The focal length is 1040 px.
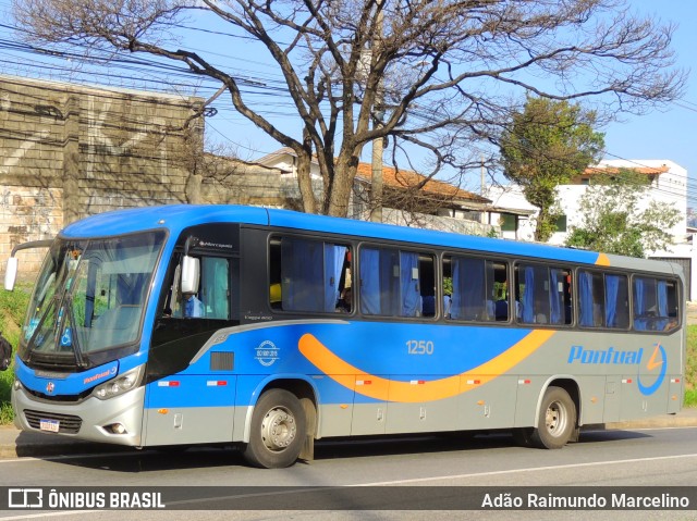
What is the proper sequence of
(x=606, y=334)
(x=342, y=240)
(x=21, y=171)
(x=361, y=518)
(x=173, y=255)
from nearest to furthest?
1. (x=361, y=518)
2. (x=173, y=255)
3. (x=342, y=240)
4. (x=606, y=334)
5. (x=21, y=171)

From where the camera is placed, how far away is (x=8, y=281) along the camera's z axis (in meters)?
12.3

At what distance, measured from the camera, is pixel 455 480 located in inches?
472

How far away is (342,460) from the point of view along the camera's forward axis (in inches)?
543

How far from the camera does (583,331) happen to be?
685 inches

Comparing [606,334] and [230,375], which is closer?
[230,375]

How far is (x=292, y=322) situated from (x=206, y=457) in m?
2.38

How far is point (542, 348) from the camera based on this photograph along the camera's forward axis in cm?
1659

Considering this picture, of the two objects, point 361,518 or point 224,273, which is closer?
point 361,518

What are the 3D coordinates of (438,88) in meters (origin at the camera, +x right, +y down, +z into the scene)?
(1.97, -3.78, 22.83)

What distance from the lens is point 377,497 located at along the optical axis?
10445mm

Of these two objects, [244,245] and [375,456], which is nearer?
[244,245]

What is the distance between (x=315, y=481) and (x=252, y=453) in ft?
3.19

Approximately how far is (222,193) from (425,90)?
532 inches

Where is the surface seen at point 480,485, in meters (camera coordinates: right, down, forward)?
(1.48, 2.52, 11.62)

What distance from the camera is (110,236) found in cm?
1187

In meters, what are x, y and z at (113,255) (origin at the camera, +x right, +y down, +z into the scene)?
(-2.65, -0.06, 11.73)

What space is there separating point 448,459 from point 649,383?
5.97 m

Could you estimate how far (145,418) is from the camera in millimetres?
10898

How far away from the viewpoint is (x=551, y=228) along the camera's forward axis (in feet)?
189

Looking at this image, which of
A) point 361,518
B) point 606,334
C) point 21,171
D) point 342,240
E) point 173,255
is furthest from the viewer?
point 21,171

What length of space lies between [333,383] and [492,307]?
3.68 metres

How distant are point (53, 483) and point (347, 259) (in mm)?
4916
